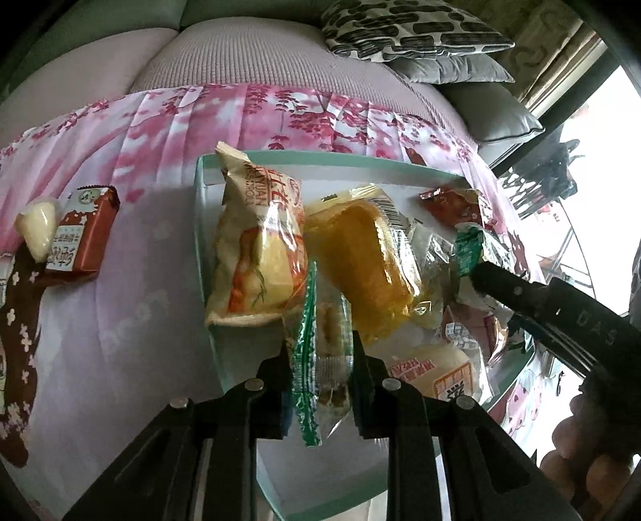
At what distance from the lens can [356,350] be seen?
0.102m

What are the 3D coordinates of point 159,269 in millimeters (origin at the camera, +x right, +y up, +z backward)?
(-99, 4, -129)

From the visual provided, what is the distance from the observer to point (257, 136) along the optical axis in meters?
0.191

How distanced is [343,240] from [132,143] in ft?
0.671

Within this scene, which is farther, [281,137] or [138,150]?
[281,137]

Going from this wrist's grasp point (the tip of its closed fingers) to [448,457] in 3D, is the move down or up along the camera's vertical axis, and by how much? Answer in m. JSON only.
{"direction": "down", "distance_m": 0.017}

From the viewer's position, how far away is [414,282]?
131mm

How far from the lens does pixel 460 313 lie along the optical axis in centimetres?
17.0

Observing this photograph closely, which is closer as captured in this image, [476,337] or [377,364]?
[377,364]

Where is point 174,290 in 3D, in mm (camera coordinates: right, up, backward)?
(-87, -9, -129)

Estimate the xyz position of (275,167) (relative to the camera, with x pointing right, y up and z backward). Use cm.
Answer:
(-3.2, 8.0, -16.8)

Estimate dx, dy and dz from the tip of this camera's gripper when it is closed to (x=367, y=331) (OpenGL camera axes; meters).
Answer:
(0.027, 0.004, -0.002)

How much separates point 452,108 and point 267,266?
66.0cm

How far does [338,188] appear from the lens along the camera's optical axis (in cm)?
19.9

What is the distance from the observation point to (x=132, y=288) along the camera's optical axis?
11.9cm

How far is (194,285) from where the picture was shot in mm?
134

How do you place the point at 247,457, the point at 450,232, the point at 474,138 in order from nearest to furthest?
the point at 247,457 → the point at 450,232 → the point at 474,138

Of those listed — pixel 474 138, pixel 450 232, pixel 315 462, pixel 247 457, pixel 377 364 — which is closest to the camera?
pixel 247 457

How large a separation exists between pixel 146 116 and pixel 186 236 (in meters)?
0.163

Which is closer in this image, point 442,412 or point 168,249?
point 442,412

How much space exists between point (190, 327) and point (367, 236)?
11.2cm

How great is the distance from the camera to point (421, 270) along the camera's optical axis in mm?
167

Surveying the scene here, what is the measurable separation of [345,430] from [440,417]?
0.284ft

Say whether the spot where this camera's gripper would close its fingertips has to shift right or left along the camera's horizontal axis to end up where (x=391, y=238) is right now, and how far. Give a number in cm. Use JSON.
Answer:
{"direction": "right", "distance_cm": 4.0}

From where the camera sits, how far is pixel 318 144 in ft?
0.699

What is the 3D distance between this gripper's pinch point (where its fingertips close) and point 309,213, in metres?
0.074

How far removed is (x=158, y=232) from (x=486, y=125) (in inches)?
28.02
